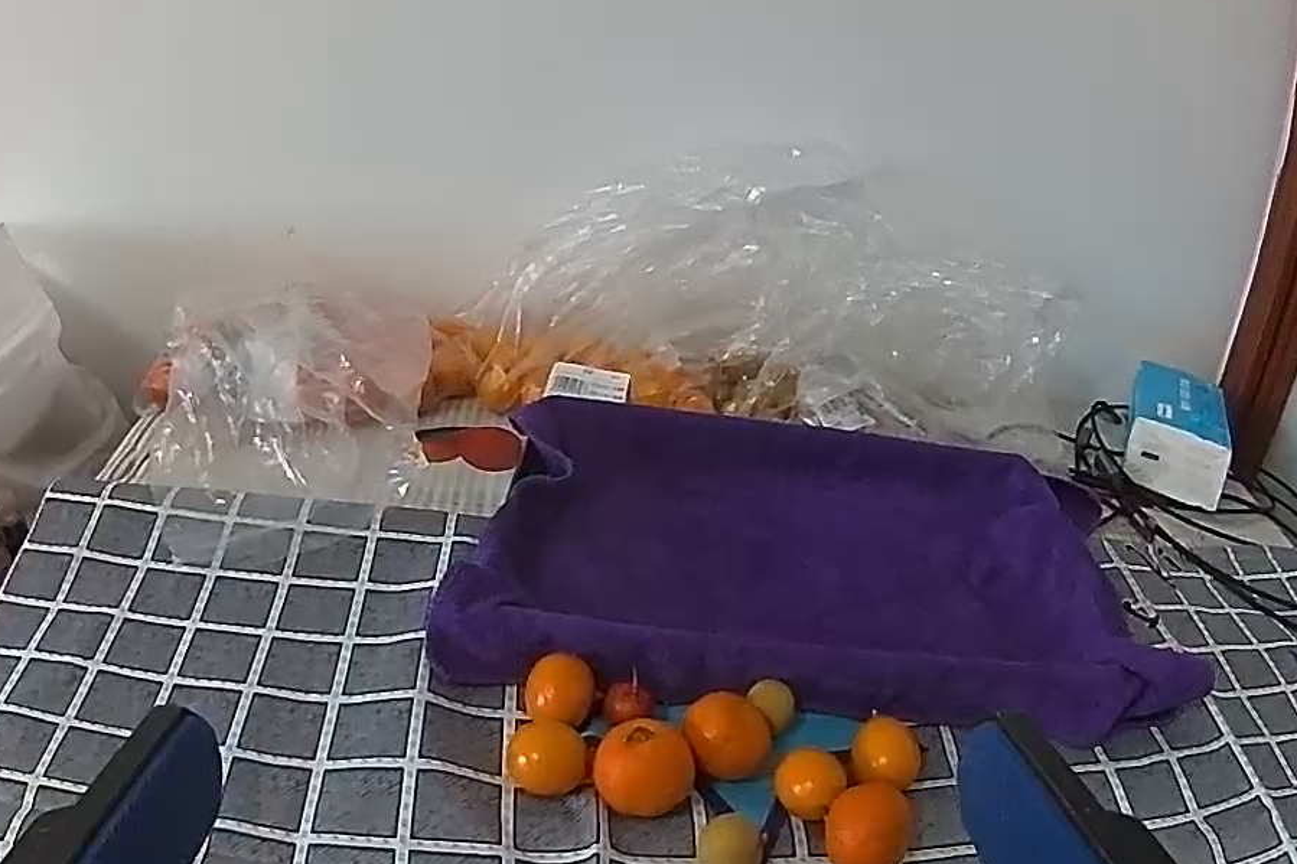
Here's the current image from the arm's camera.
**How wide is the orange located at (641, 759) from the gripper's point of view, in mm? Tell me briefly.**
41 millimetres wide.

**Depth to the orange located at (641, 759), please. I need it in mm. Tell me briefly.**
Depth: 344 millimetres.

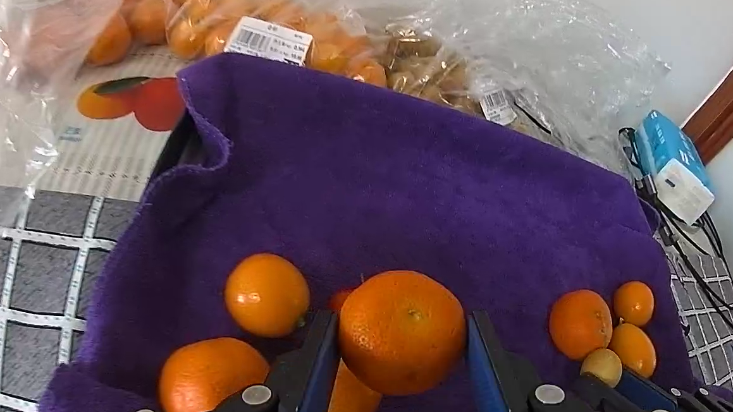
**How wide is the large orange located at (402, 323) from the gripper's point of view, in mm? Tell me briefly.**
36 millimetres wide.

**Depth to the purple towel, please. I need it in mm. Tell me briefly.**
Depth: 219 millimetres.

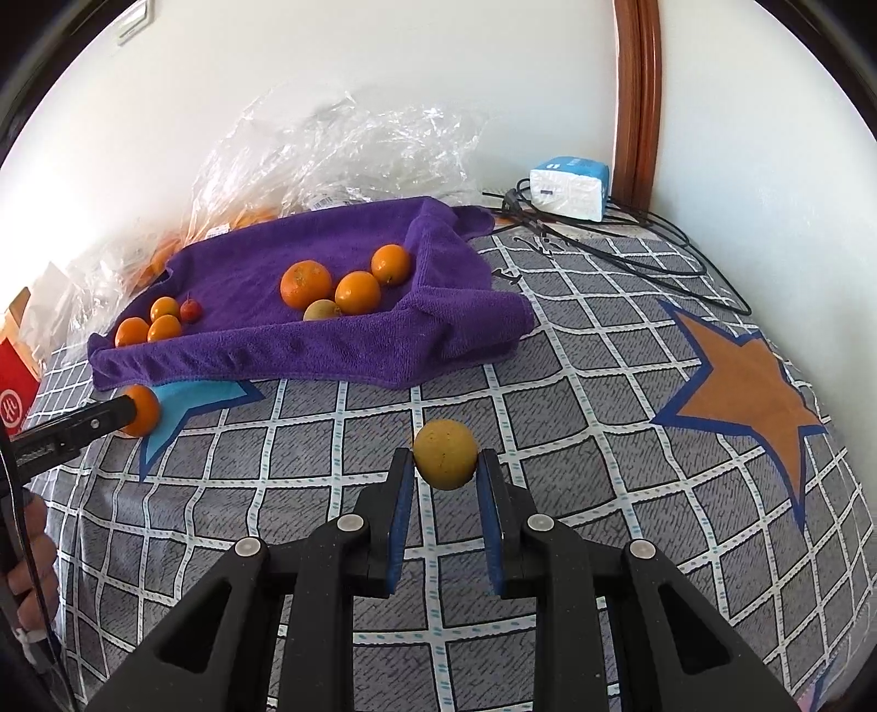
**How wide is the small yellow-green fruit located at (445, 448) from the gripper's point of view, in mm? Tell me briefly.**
22 millimetres wide.

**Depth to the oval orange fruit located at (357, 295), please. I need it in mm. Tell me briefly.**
Depth: 215 millimetres.

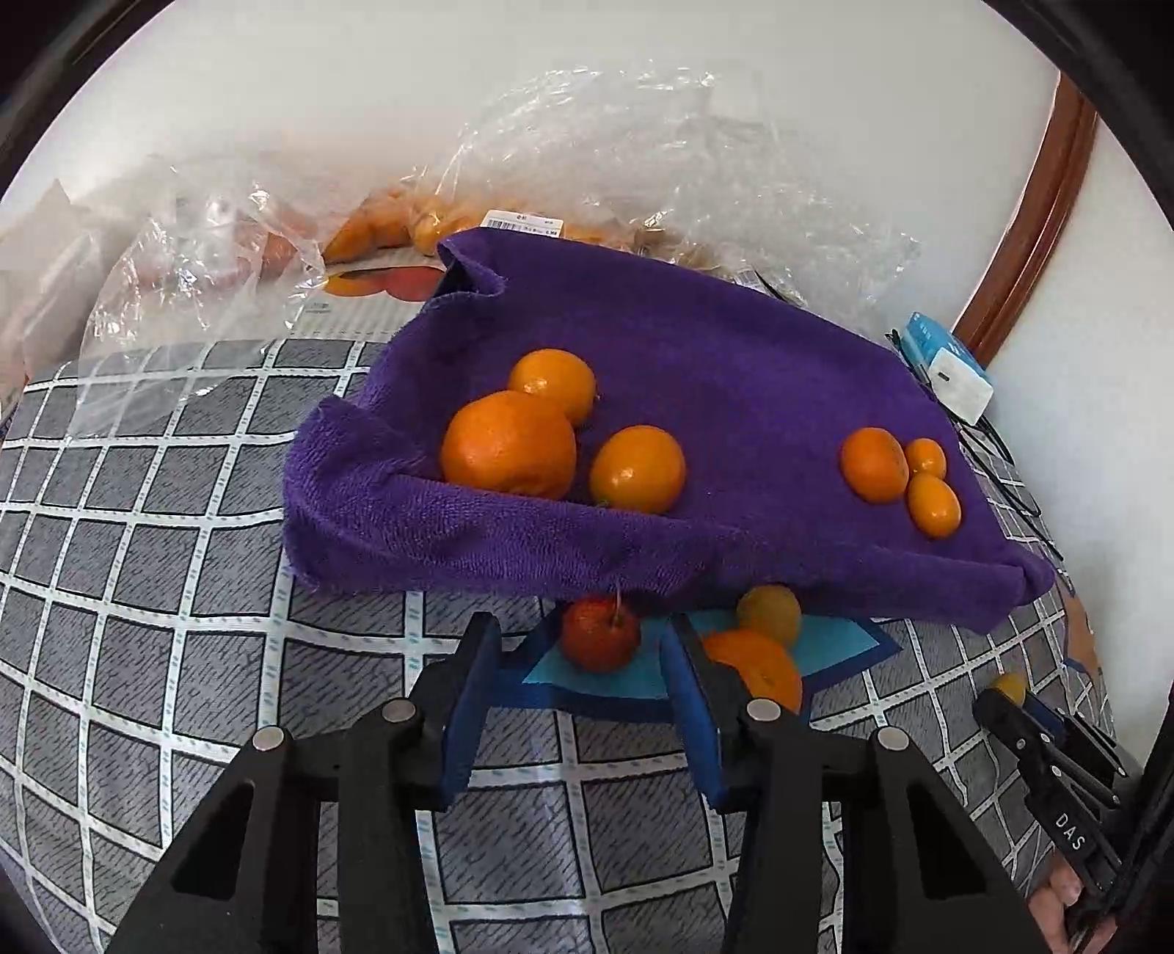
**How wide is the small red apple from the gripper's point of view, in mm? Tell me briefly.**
22 millimetres wide.

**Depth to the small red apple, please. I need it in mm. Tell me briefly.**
Depth: 120 millimetres.

